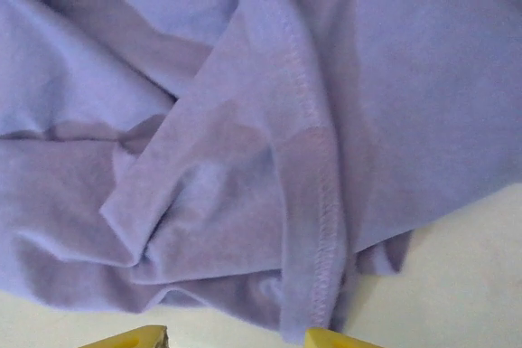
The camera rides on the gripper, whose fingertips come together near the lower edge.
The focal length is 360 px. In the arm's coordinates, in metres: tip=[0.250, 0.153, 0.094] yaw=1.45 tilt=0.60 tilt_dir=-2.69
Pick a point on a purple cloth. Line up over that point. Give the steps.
Purple cloth: at (229, 155)
Spot straight below the gripper: (285, 300)
Offset right in the image ≈ -0.019 m
Offset up in the image ≈ 0.059 m
Image right, in the arm's axes = (cos(yaw), sin(yaw)) = (cos(1.45), sin(1.45)) = (0.121, 0.993)
Image up, in the arm's axes = (-sin(yaw), cos(yaw)) = (-0.993, 0.121)
Move = offset right × image right + offset up × image up = -0.019 × (0.121, 0.993) + 0.059 × (-0.993, 0.121) = (-0.061, -0.012) m
Target = tip + move = (0.250, 0.153) + (-0.061, -0.012) = (0.189, 0.141) m
Length of the move = √((-0.061)² + (-0.012)²) = 0.062 m
Lined up already (within 0.02 m)? 0.062 ≥ 0.02, so no
